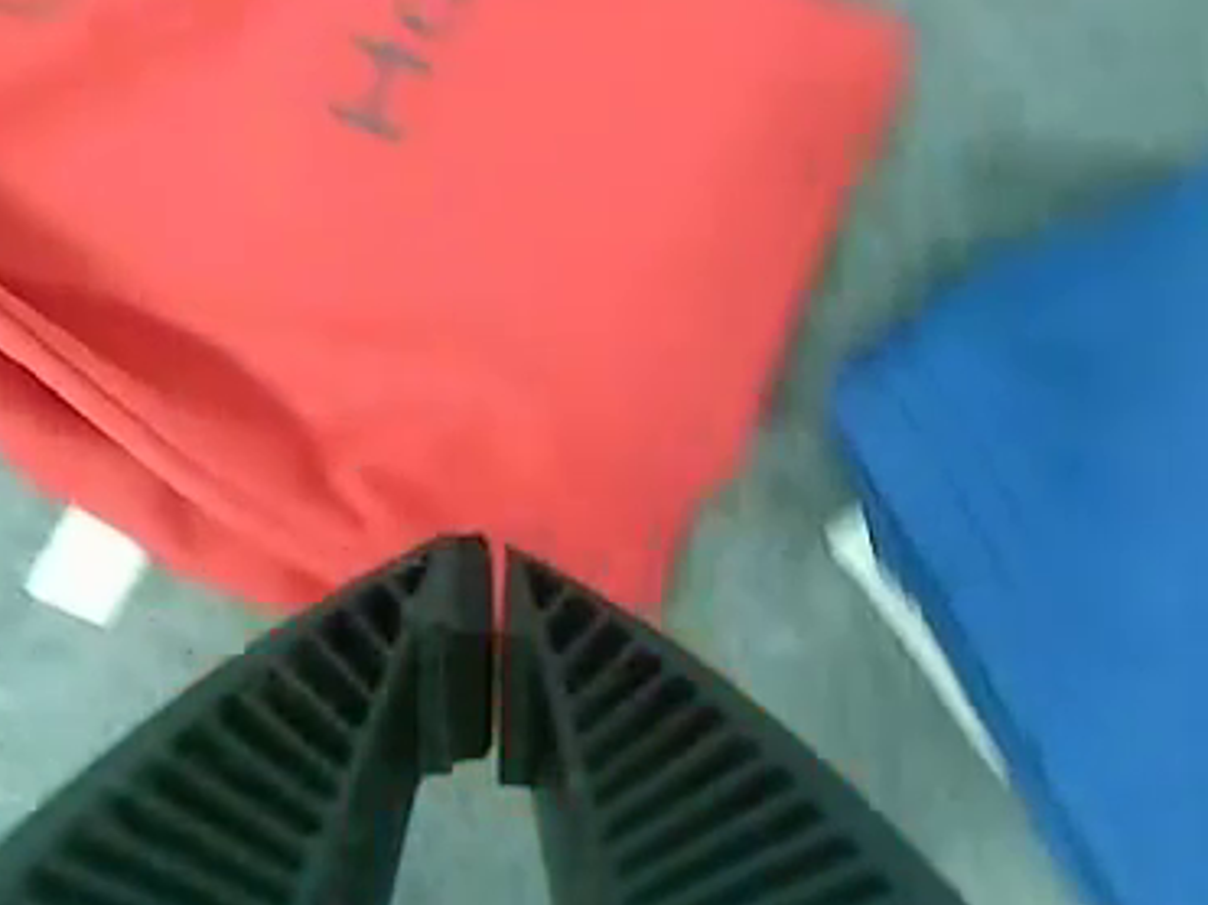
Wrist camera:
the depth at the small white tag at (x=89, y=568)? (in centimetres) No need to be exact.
Roughly 27 centimeters.
